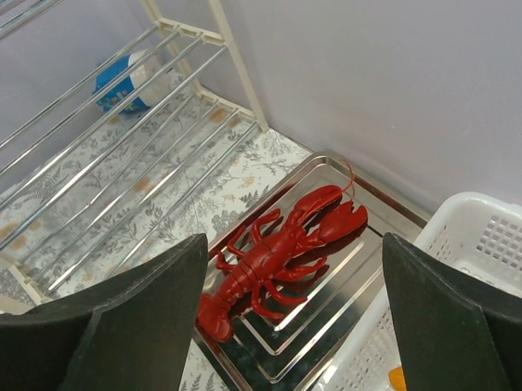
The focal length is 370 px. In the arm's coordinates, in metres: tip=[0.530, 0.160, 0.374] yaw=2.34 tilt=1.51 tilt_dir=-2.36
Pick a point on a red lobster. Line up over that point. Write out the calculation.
Red lobster: at (279, 256)
Spot straight below the gripper: (345, 368)
Error right in the image ≈ -0.083 m
Error up in the image ≈ 0.154 m
Image right, in the arm's axes = (cos(yaw), sin(yaw)) = (cos(2.34), sin(2.34)) = (-0.696, 0.718)
Image up, in the arm's axes = (-sin(yaw), cos(yaw)) = (-0.718, -0.696)
Move = error right · image right + error up · image up = -0.083 · (-0.696, 0.718) + 0.154 · (-0.718, -0.696) = (-0.053, -0.167) m
New position = tip + move = (0.530, 0.160) + (-0.053, -0.167) = (0.477, -0.007) m
Distance to move = √((-0.053)² + (-0.167)²) = 0.175 m
Lined up before the move (within 0.02 m)? 0.175 ≥ 0.02, so no
